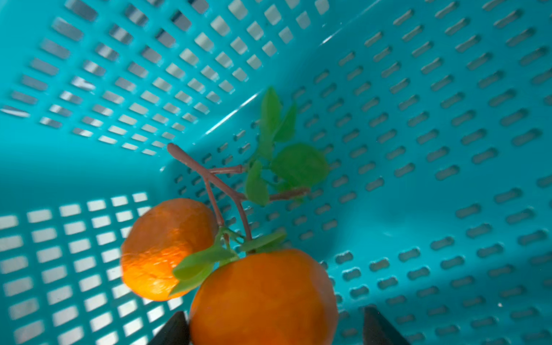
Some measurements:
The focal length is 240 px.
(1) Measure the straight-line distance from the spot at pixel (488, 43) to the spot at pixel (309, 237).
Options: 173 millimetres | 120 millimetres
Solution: 120 millimetres
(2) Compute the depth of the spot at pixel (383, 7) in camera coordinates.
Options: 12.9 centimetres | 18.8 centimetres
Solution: 12.9 centimetres
